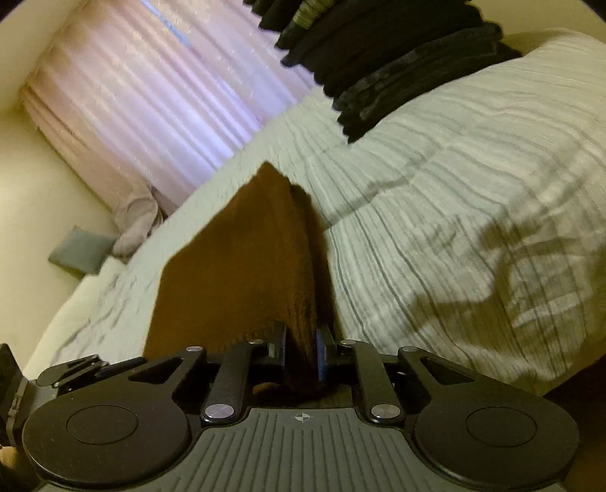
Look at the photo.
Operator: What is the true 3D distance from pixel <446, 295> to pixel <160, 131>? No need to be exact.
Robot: Somewhere around 2.3m.
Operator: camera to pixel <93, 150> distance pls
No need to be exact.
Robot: The depth is 1.7m.
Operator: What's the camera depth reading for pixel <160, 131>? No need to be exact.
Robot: 1.8m or so.
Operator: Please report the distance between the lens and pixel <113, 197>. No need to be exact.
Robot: Roughly 2.0m from the viewpoint.
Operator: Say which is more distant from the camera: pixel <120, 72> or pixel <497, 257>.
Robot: pixel <120, 72>
